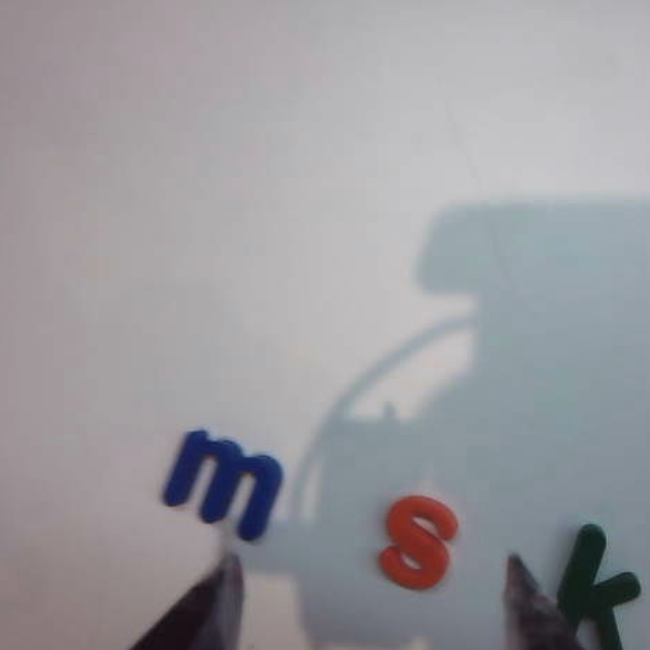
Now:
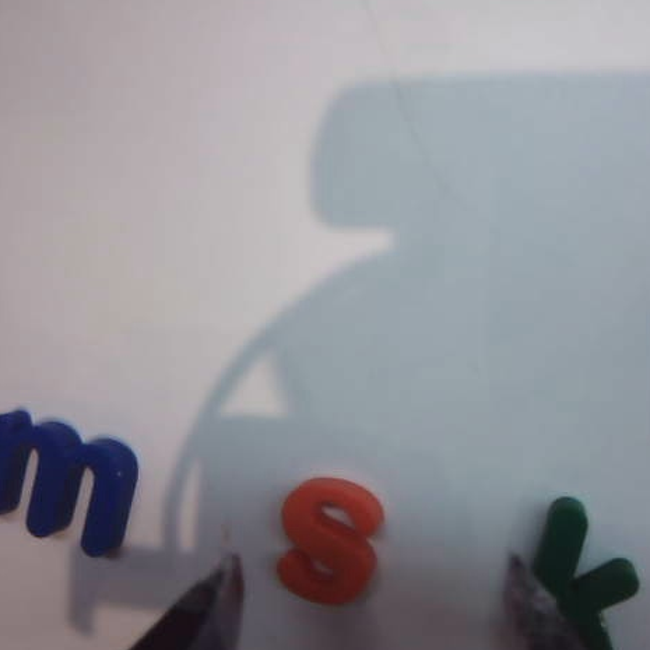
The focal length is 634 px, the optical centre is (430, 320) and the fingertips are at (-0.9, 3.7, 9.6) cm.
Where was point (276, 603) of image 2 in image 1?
[375, 586]
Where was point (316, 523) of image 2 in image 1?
[410, 528]
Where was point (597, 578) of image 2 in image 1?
[611, 584]
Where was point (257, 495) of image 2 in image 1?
[368, 503]
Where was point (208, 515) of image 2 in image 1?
[328, 510]
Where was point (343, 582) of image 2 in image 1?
[426, 573]
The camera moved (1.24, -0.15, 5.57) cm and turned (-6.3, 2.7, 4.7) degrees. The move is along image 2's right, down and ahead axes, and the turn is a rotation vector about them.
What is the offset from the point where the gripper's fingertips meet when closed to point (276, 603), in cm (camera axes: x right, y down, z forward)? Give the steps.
Same point in image 1: (375, 586)
Lens distortion: small
Without the rotation = (375, 586) rotated by (6.3, -2.7, -4.7) degrees = (366, 513)
Parallax in x = 366 − 276 = 90 px
Pixels from centre = 366 − 430 = -64 px
Depth = (focal length × move right − pixels from centre × move ahead) / parallax = (634 × 1.24 − (-64) × 5.57) / 90 = (786.16 − (-356.48)) / 90 = 1142.64 / 90 = 12.7 cm
Right of the camera = (x − centre x) × depth / focal length = (276 − 430) × 12.7 / 634 = -3.1 cm
Down from the camera = (y − centre y) × depth / focal length = (603 − 320) × 12.7 / 634 = 5.7 cm
From the fingertips = (right, down, depth) − fingertips = (-3.1, 5.7, 12.7) − (-0.9, 3.7, 9.6) = (-2.2, 2.0, 3.1) cm
Between the fingers? no
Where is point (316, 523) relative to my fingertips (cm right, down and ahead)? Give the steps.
Same point in image 1: (410, 528)
Lens distortion: small
Without the rotation = (410, 528) rotated by (6.3, -2.7, -4.7) degrees = (395, 456)
Parallax in x = 395 − 316 = 79 px
Pixels from centre = 395 − 430 = -35 px
Depth = (focal length × move right − pixels from centre × move ahead) / parallax = (634 × 1.24 − (-35) × 5.57) / 79 = (786.16 − (-194.95)) / 79 = 981.11 / 79 = 12.4 cm
Right of the camera = (x − centre x) × depth / focal length = (316 − 430) × 12.4 / 634 = -2.2 cm
Down from the camera = (y − centre y) × depth / focal length = (523 − 320) × 12.4 / 634 = 4.0 cm
From the fingertips = (right, down, depth) − fingertips = (-2.2, 4.0, 12.4) − (-0.9, 3.7, 9.6) = (-1.3, 0.3, 2.8) cm
Between the fingers? no
